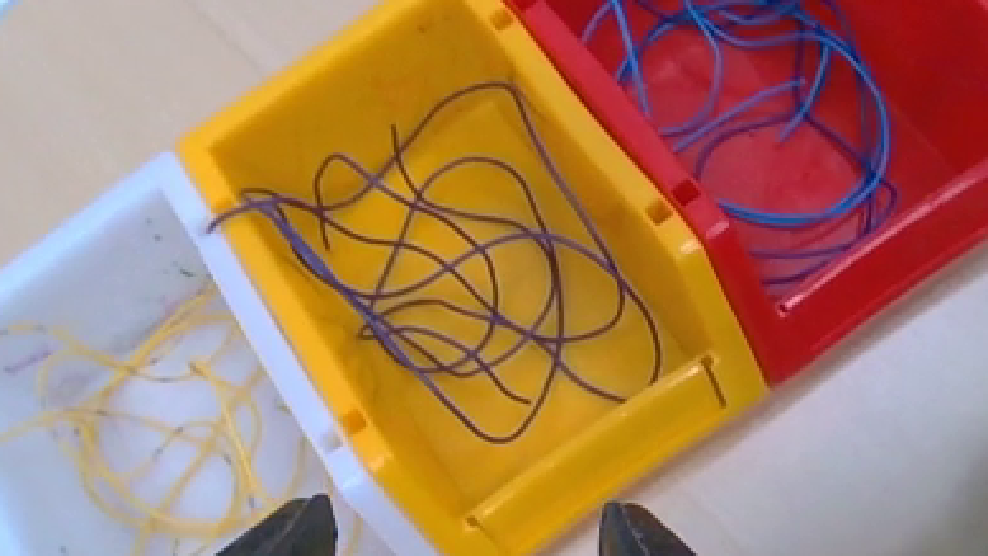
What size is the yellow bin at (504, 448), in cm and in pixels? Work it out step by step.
Physical size ≈ 18.1 cm
Opposite edges: (321, 46), (624, 488)
Apparent size = sqrt((624 - 321)^2 + (488 - 46)^2) = 536 px
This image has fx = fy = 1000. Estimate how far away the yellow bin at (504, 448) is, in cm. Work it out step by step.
Distance from the camera = focal length * physical size / apparent size = 1000 * 18.1 / 536 = 33.8 cm
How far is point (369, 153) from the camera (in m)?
0.39
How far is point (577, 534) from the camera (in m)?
0.36
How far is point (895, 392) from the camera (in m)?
0.35
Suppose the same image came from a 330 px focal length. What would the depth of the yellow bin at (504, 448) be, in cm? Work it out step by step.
Distance from the camera = focal length * physical size / apparent size = 330 * 18.1 / 536 = 11.1 cm
